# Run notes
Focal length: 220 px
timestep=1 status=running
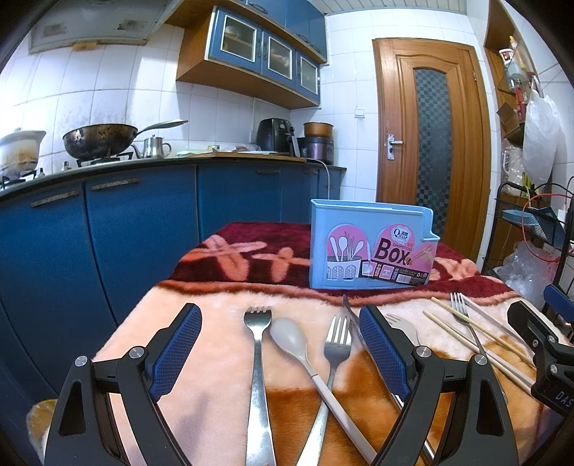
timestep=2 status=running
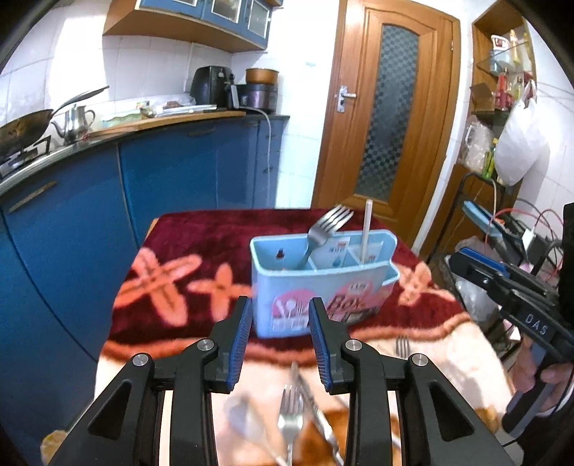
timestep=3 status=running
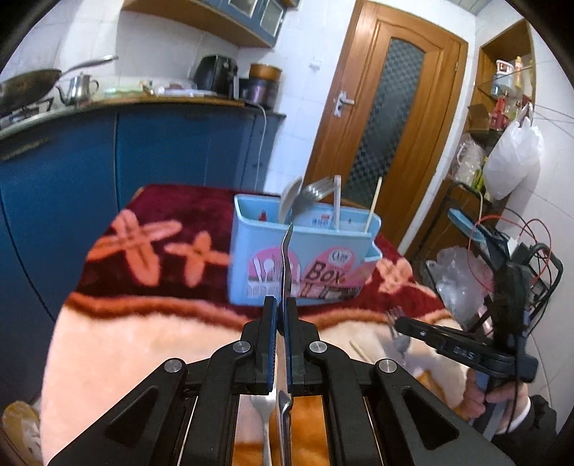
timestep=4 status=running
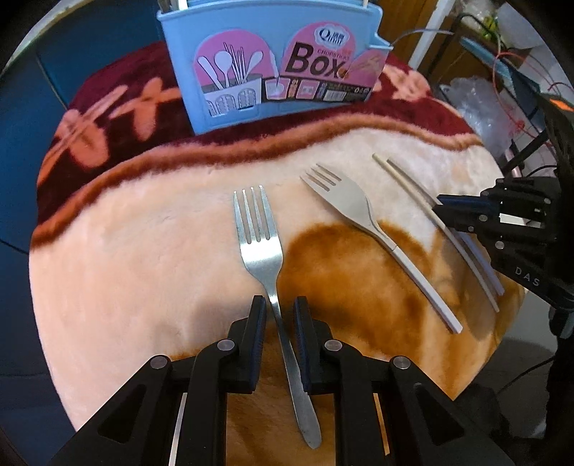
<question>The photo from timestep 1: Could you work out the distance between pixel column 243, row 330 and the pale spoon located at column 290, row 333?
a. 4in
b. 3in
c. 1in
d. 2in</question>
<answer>d</answer>
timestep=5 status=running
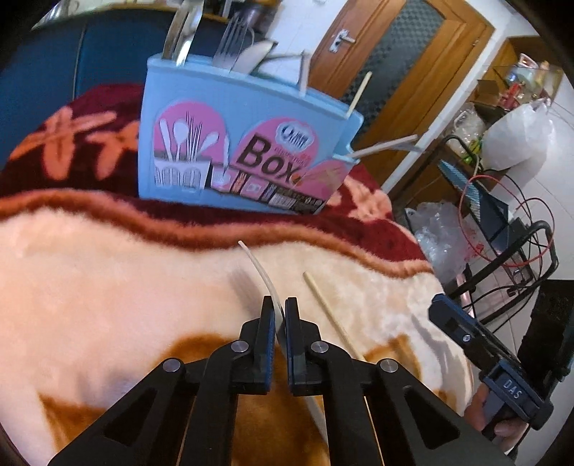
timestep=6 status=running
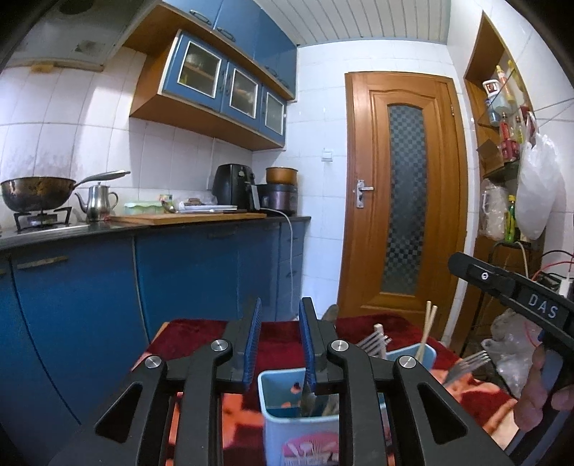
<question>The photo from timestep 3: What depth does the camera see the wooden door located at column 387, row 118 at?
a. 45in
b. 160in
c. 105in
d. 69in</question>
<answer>a</answer>
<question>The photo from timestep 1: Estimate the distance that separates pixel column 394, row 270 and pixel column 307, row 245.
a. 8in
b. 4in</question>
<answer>a</answer>
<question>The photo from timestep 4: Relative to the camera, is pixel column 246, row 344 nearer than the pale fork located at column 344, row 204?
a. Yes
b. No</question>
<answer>a</answer>
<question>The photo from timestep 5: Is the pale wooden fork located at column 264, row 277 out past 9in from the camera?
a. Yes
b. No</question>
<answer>b</answer>
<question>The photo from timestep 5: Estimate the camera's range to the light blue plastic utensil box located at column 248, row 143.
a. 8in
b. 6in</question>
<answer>b</answer>
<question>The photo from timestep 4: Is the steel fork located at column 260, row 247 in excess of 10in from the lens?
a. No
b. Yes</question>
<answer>a</answer>
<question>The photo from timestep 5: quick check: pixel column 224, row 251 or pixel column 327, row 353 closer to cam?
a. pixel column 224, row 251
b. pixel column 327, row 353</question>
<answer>b</answer>
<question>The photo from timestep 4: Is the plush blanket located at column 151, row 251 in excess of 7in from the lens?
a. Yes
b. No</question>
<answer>b</answer>
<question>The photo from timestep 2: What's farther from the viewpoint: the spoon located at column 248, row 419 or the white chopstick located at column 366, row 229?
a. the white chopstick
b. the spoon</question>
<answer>a</answer>
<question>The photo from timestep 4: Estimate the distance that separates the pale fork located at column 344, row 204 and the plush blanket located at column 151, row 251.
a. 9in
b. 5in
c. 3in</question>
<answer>b</answer>
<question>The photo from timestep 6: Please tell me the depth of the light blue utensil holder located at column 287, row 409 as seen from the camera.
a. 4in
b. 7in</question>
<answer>b</answer>
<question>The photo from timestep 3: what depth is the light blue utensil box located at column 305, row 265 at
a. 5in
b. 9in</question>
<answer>b</answer>
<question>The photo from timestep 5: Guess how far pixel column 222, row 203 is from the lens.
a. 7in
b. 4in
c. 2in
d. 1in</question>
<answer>a</answer>
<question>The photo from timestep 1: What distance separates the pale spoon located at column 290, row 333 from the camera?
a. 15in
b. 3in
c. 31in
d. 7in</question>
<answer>d</answer>
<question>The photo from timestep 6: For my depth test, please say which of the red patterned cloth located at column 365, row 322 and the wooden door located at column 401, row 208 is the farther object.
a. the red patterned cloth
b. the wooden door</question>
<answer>b</answer>
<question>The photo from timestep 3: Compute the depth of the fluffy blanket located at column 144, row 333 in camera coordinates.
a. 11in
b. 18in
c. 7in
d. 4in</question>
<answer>c</answer>
